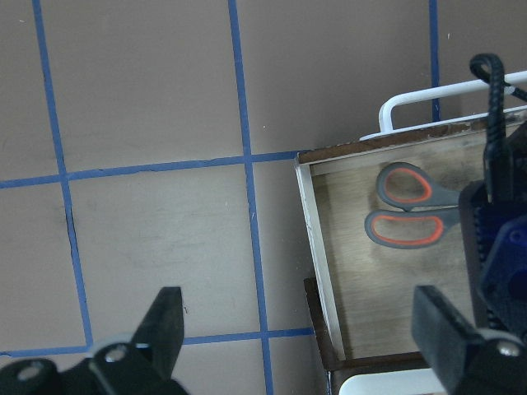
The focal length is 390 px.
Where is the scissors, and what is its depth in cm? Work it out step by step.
Pixel: (431, 224)
Endpoints: (404, 248), (425, 172)
Size in pixels = √((425 − 404)² + (248 − 172)²) = 79 px
Actual size ≈ 7.6 cm
Depth = focal length × actual size ÷ size in pixels = 390 × 7.6 ÷ 79 = 37.5 cm
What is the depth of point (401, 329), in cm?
37.9
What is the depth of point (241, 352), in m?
0.521
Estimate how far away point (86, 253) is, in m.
0.506
